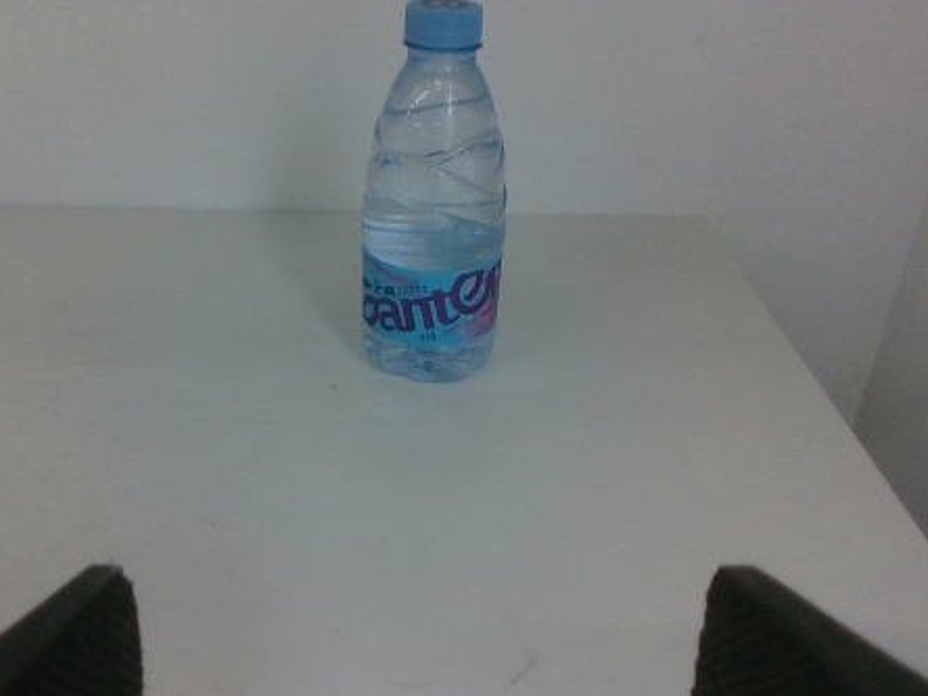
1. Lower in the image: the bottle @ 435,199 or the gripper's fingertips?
the gripper's fingertips
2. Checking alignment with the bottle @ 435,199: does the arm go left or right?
right
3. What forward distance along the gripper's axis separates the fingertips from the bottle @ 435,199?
12.2 in
